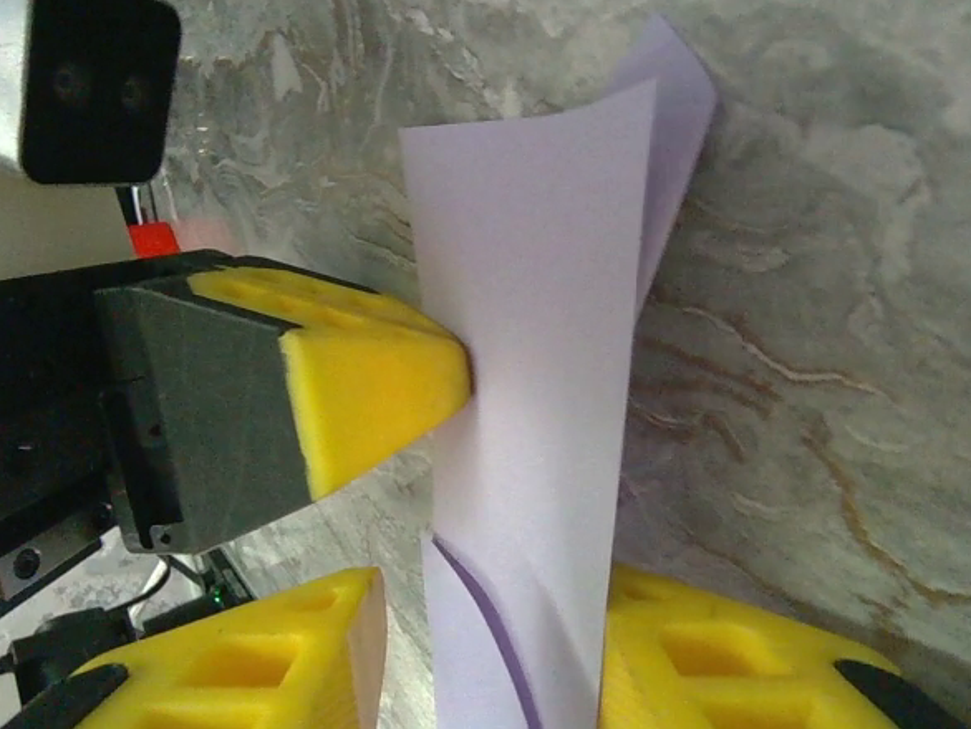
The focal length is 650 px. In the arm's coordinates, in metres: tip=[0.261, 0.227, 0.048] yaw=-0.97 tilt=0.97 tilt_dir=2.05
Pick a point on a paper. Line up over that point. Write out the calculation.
Paper: at (542, 227)
Spot straight below the gripper: (643, 512)
Offset right in the picture ≈ -0.021 m
Offset up in the picture ≈ 0.047 m
Picture right, in the arm's axes = (cos(yaw), sin(yaw)) = (cos(-0.97), sin(-0.97)) = (0.565, -0.825)
Picture up, in the arm's axes = (-sin(yaw), cos(yaw)) = (0.825, 0.565)
Move = offset right · picture right + offset up · picture up = -0.021 · (0.565, -0.825) + 0.047 · (0.825, 0.565) = (0.027, 0.044) m
New position = tip + move = (0.261, 0.227) + (0.027, 0.044) = (0.288, 0.271) m
Length of the move = √(0.027² + 0.044²) = 0.052 m
Lined up already (within 0.02 m)? 0.052 ≥ 0.02, so no
